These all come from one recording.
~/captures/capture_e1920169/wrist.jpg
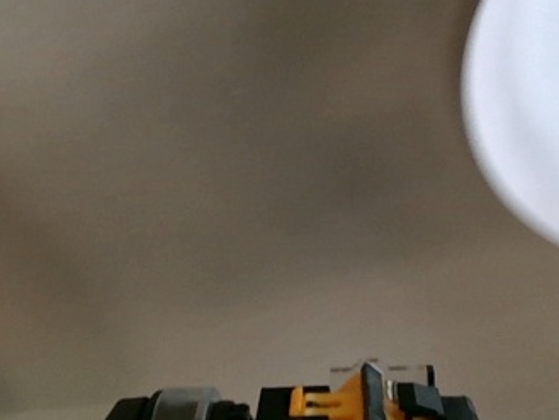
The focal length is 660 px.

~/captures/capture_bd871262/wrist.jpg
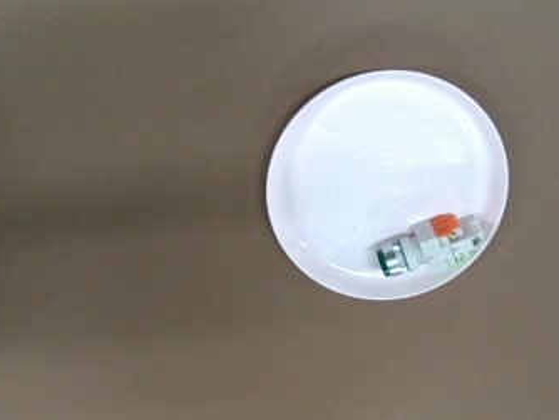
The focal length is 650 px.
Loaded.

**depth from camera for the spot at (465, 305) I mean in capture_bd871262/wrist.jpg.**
0.547 m.

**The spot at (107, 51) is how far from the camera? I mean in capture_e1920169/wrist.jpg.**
0.284 m.

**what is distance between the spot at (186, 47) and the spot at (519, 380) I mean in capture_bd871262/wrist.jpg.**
0.405 m.

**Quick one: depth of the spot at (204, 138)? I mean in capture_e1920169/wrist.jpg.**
0.303 m.

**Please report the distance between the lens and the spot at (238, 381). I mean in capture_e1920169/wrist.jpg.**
0.423 m.

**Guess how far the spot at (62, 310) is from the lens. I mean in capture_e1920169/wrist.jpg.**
0.415 m.

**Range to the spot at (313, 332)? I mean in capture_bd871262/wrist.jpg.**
0.561 m.

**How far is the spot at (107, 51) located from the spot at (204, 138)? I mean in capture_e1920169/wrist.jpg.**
0.056 m.

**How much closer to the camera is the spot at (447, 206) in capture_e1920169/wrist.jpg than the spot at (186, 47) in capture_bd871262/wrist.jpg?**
0.185 m.

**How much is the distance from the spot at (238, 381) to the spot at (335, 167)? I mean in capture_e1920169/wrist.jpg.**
0.186 m.

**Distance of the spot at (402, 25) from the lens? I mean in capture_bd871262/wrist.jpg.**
0.469 m.

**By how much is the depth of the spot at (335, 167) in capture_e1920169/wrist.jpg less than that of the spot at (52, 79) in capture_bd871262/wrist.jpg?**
0.195 m.

